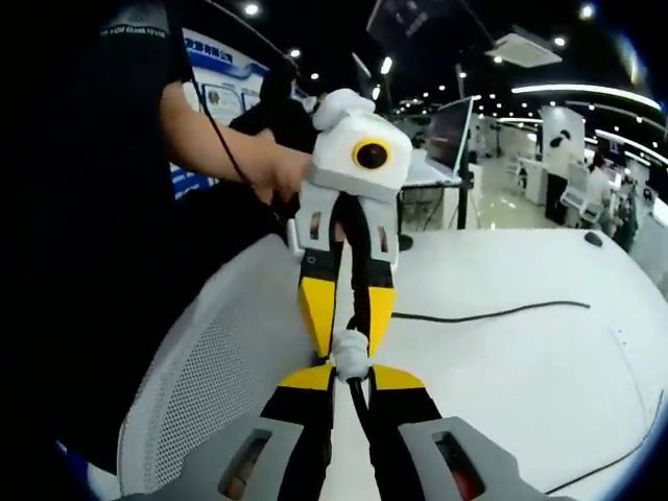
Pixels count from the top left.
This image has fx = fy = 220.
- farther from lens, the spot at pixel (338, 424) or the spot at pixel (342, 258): The spot at pixel (342, 258)
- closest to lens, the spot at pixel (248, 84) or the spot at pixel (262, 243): The spot at pixel (262, 243)
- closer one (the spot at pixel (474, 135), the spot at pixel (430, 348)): The spot at pixel (430, 348)
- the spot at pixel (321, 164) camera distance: 0.141 m
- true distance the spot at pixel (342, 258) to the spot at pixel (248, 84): 2.170 m
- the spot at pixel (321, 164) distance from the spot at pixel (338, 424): 0.263 m
